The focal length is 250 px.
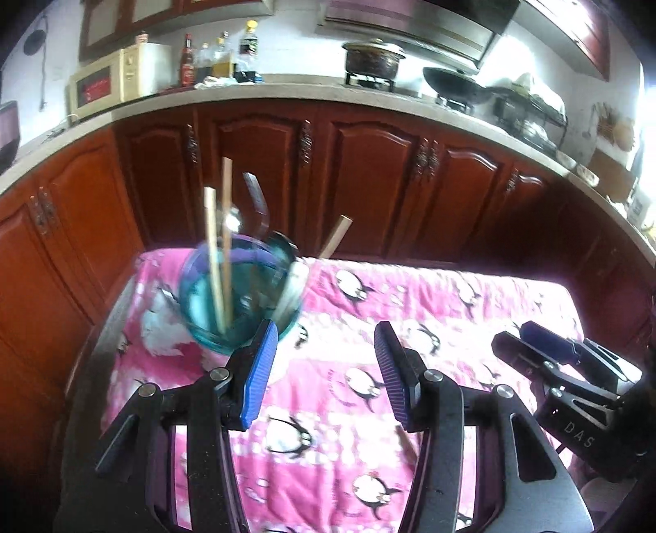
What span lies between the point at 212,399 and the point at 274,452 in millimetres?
217

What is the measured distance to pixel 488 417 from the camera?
0.061 meters

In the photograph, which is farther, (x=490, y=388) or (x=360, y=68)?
(x=360, y=68)

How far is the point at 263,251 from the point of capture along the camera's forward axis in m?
0.261

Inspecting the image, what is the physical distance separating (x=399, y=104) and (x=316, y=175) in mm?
377

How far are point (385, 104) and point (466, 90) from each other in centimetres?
44.6

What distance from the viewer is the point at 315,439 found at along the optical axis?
0.761 ft

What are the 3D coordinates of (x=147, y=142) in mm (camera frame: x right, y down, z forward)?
(-655, -467, 682)

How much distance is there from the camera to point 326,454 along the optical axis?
0.219 meters

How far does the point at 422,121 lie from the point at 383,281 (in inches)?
25.54

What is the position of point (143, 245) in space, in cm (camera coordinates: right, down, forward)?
(-87.2, -11.1, 99.2)

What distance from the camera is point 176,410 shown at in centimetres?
6.3

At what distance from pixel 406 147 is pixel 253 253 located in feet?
2.383

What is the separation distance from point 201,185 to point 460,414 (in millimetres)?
987

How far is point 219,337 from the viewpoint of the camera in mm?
250

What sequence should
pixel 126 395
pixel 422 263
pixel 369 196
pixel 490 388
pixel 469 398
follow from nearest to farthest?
pixel 469 398, pixel 126 395, pixel 490 388, pixel 369 196, pixel 422 263

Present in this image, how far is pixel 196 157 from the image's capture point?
0.754m

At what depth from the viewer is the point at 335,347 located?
0.327m

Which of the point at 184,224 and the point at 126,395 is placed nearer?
the point at 126,395

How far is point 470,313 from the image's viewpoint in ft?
1.177

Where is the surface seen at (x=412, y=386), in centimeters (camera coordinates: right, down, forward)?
(3.0, 4.0, 7.5)

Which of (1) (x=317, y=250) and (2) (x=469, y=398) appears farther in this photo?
(1) (x=317, y=250)

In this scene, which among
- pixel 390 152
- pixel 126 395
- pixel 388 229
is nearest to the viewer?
pixel 126 395
